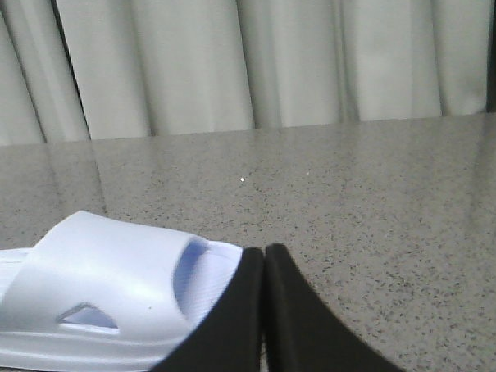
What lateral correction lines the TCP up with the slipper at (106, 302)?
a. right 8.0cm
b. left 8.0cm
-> b
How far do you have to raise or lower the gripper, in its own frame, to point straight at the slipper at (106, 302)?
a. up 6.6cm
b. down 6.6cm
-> b
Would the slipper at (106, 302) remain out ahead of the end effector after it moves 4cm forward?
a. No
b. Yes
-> b
